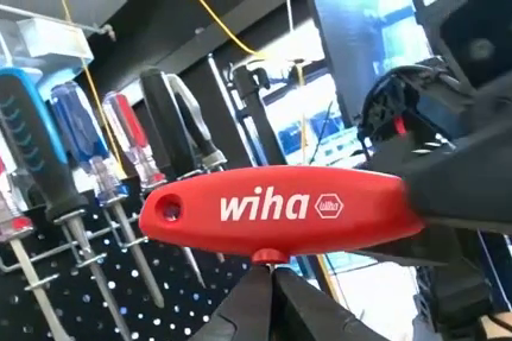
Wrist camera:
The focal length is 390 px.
Tell me the actual length of the red handle at (270, 213). I need it in millimeters. No need to be exact. -> Roughly 72 millimeters.
Would you say the red handle at (270, 213) is wider than 60 millimeters? Write 1 for yes and 0 for no. -> 0
Which is at a greater distance from the camera, the red handle at (270, 213) or the thin metal shaft at (61, 338)? -> The thin metal shaft.
